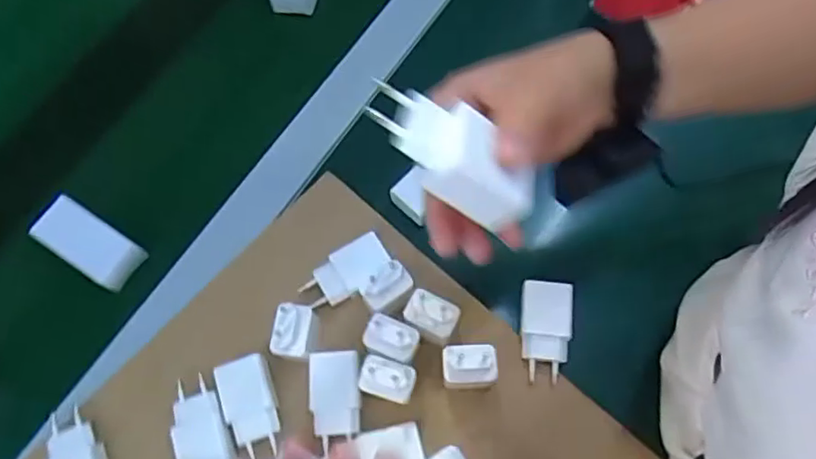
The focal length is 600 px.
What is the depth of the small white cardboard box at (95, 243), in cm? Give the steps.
Edges: (43, 212), (132, 273)
True size ≈ 9.7 cm
Size in the image = √((132 − 43)² + (273 − 212)²) = 108 px
Depth = focal length × true size / size in the image = 600 × 9.7 / 108 = 53.9 cm
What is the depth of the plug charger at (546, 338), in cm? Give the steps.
Edges: (537, 280), (533, 383)
True size ≈ 8.4 cm
Size in the image = √((537 − 533)² + (383 − 280)²) = 103 px
Depth = focal length × true size / size in the image = 600 × 8.4 / 103 = 48.9 cm
